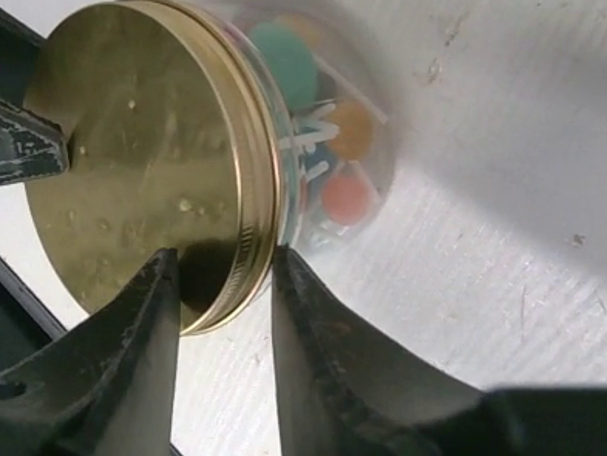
Prompt: Which is farther out, the surface at (x=362, y=374) or the surface at (x=359, y=285)?
Response: the surface at (x=359, y=285)

Prompt: Find the distance between the surface at (x=240, y=323) and the camera. Give it in cm.
Response: 24.2 centimeters

Prompt: Where along the depth axis is the surface at (x=161, y=192), counting from the camera (cm)?
Response: 14.9 centimeters

Prompt: Checking: how far is the surface at (x=464, y=277) from my camera right now (cm)?
Response: 19.1 centimeters

Prompt: What depth does the camera see the surface at (x=115, y=234) at (cm)?
Response: 16.1 centimeters

